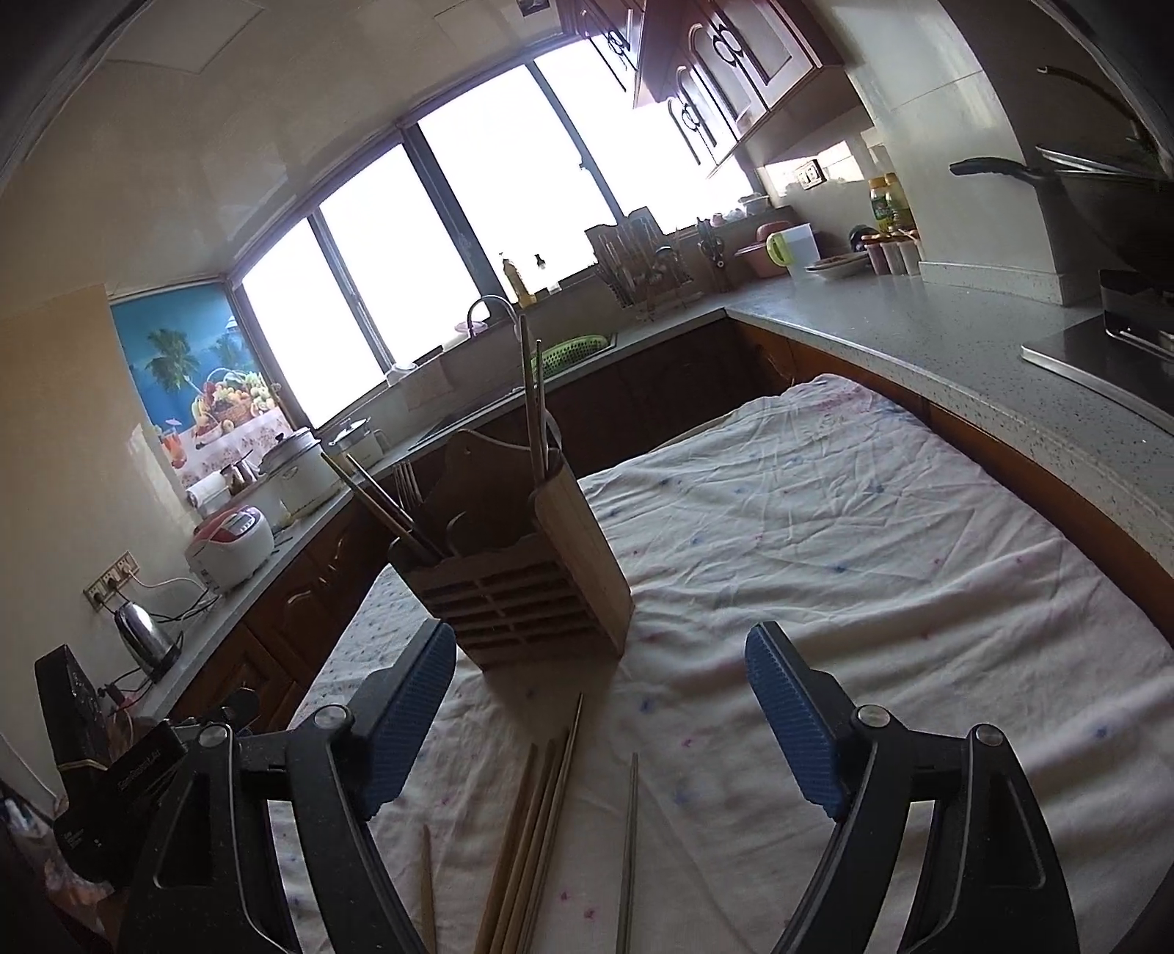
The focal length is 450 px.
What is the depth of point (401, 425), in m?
1.96
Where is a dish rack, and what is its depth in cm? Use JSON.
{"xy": [532, 584], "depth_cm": 30.2}
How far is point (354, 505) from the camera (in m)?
1.50
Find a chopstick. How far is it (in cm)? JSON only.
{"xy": [503, 866], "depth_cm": 19.5}
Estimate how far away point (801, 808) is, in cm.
16.5
